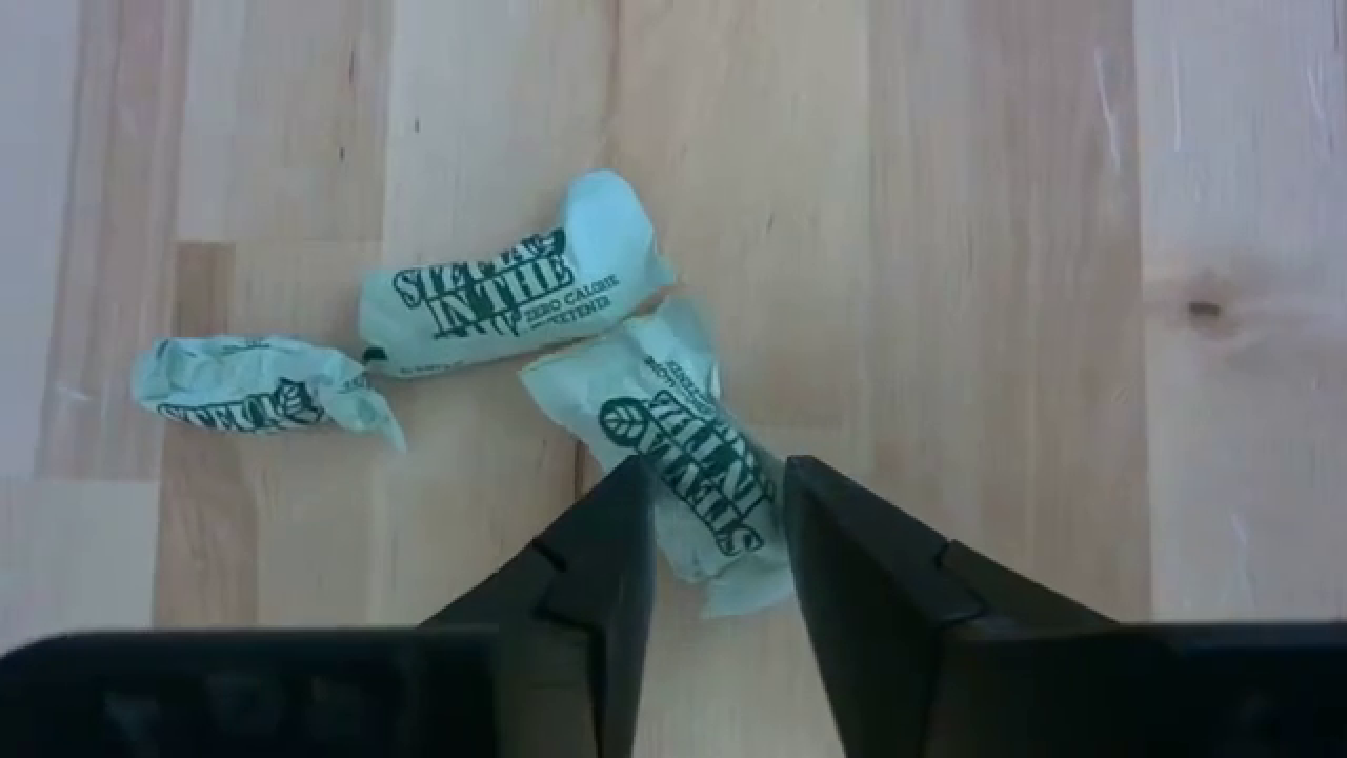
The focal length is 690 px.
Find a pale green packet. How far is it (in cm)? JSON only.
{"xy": [628, 388], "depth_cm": 11.1}
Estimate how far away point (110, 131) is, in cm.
13.9
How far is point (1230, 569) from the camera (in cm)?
10.6
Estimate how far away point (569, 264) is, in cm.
11.2
